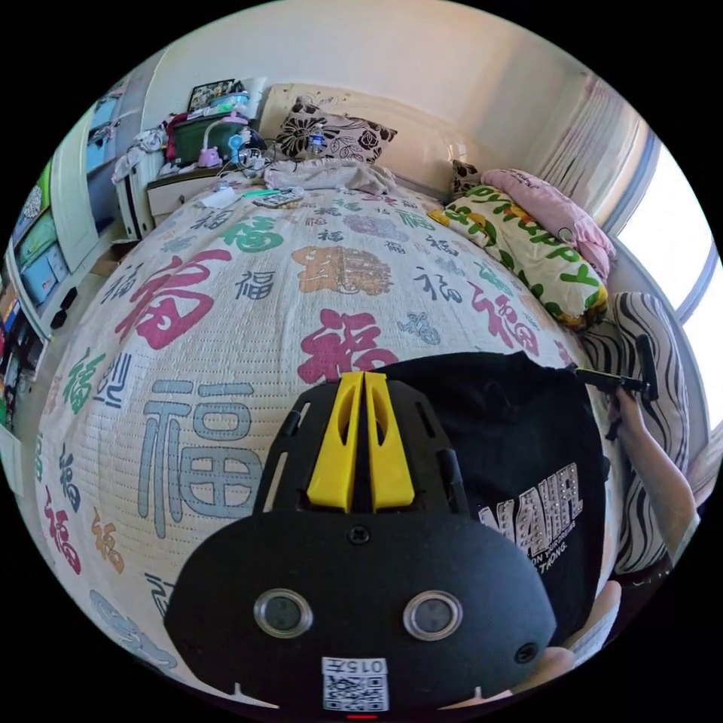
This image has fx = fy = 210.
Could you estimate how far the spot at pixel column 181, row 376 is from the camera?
6.9 inches.
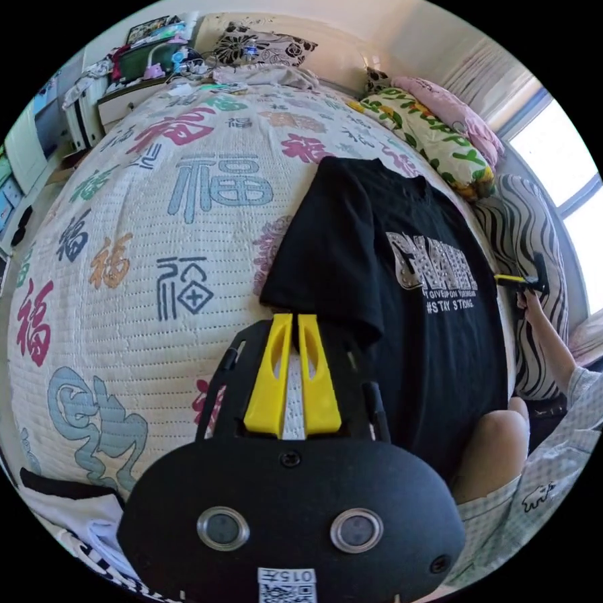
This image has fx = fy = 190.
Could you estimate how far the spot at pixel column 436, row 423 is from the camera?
7.7 inches.
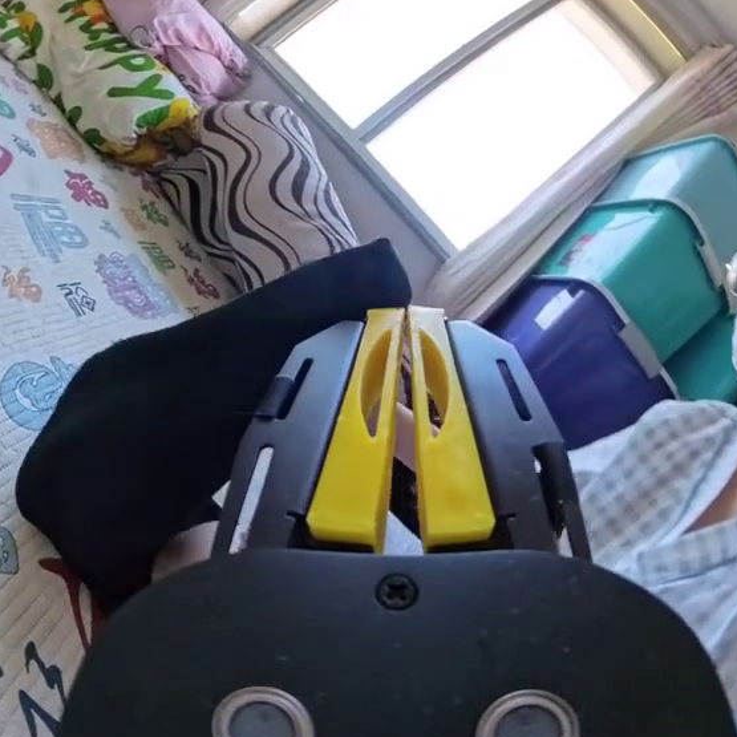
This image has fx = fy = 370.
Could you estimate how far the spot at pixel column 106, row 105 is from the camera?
26.3 inches.
